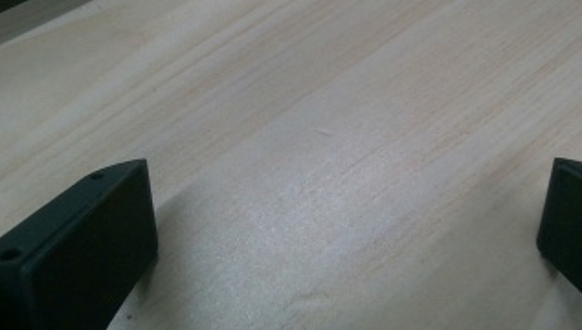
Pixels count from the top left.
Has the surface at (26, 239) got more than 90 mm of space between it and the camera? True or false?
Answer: false
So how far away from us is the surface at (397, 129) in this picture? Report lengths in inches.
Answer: Looks like 5.7 in.
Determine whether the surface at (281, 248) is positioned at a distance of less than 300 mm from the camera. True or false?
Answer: true
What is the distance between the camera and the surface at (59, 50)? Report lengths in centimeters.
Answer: It's roughly 16.3 cm from the lens.
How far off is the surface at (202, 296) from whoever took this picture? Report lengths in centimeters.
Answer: Somewhere near 12.3 cm.
